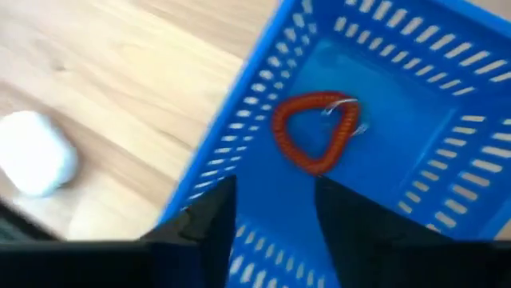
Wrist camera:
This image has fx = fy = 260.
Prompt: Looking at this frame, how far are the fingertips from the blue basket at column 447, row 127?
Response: ~4.4 in.

